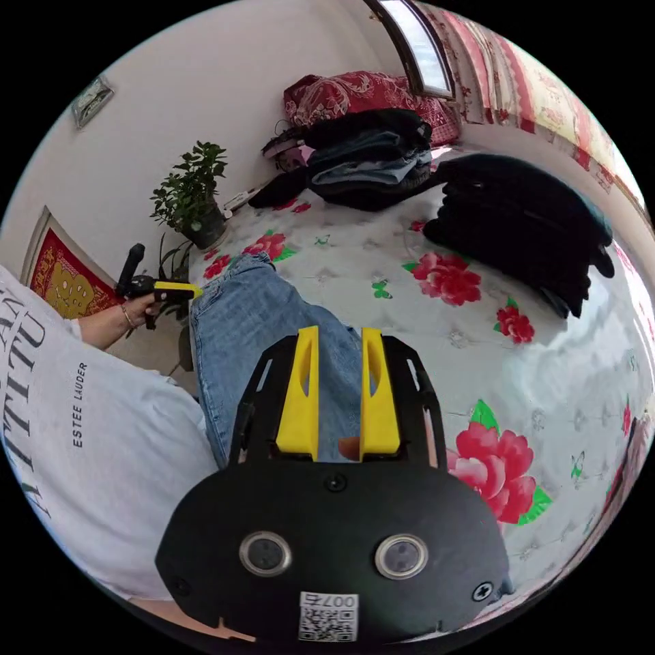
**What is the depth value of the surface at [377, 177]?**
0.436m

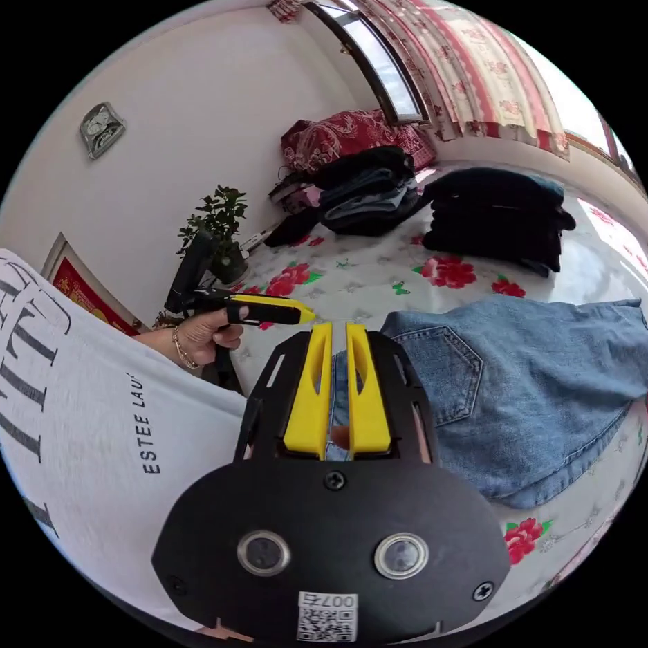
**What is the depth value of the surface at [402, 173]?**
0.536m

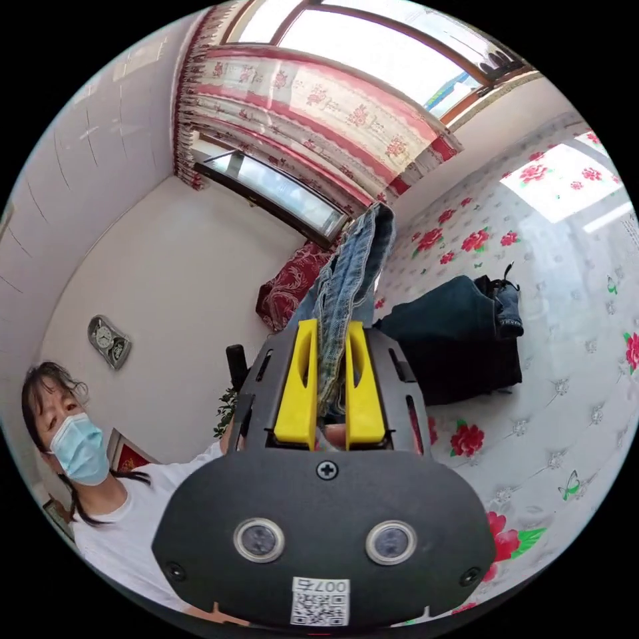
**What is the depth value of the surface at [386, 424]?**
0.061m

